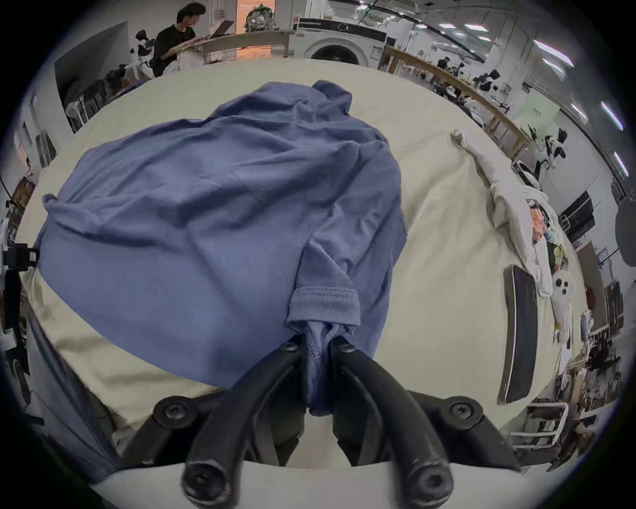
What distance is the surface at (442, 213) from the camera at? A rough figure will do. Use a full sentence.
The surface at (442, 213) appears at a camera distance of 6 inches.

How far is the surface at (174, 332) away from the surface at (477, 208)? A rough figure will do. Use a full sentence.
From the surface at (174, 332) to the surface at (477, 208) it is 13 inches.

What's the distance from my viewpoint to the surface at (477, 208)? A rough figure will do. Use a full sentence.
The distance between the lens and the surface at (477, 208) is 7 inches.

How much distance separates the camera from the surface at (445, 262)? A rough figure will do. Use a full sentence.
As far as I can tell, the surface at (445, 262) is 6 inches from the camera.

